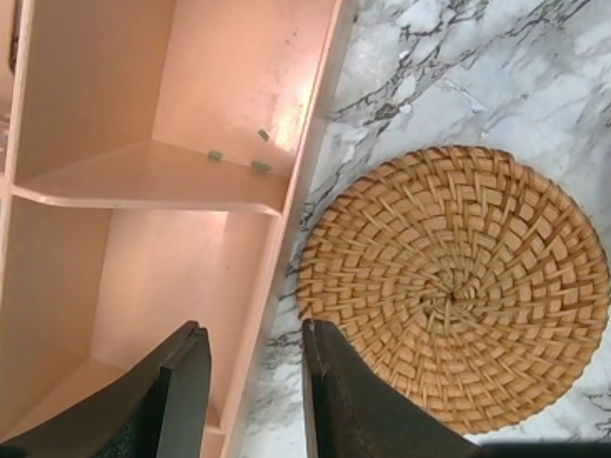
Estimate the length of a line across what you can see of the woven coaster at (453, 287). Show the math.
Real size ≈ 10.5 cm
Edges: (346, 190), (585, 367)
Size in pixels = √((585 - 346)² + (367 - 190)²) = 297 px
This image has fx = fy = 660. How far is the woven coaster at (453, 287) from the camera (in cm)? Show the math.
Depth = focal length · real size / size in pixels = 660 · 10.5 / 297 = 23.3 cm
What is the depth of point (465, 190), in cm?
21.9
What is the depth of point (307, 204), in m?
0.237
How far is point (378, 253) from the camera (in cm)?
23.0
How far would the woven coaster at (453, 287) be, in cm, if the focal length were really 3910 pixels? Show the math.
Depth = focal length · real size / size in pixels = 3910 · 10.5 / 297 = 138.2 cm
